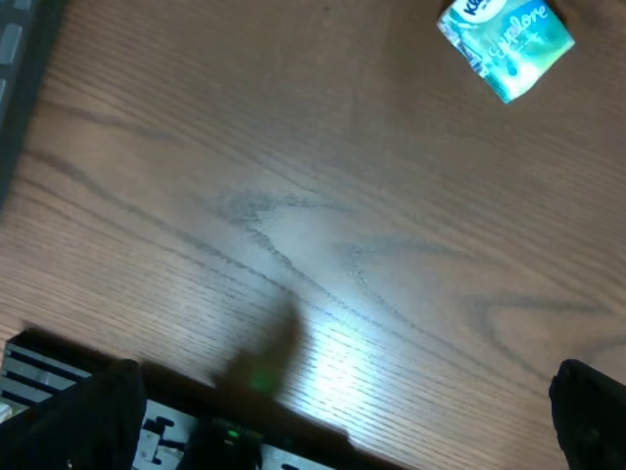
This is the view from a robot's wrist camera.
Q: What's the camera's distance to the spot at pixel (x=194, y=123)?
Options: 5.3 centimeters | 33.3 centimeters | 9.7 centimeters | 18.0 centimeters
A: 33.3 centimeters
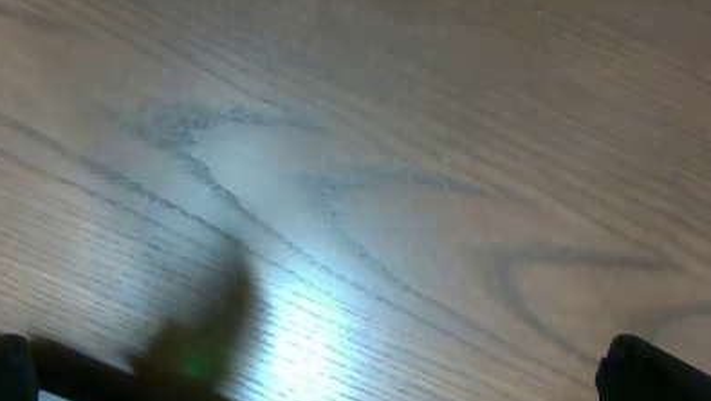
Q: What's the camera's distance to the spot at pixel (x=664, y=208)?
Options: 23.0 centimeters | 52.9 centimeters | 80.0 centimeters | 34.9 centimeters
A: 34.9 centimeters
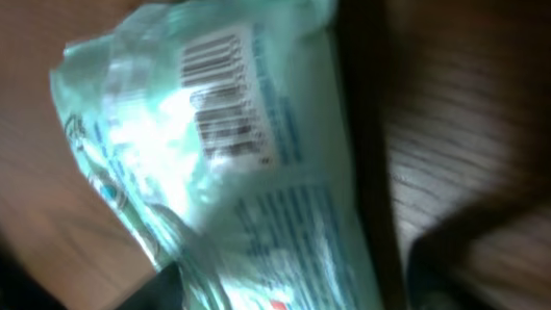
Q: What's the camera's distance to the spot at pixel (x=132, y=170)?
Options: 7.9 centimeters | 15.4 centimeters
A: 7.9 centimeters
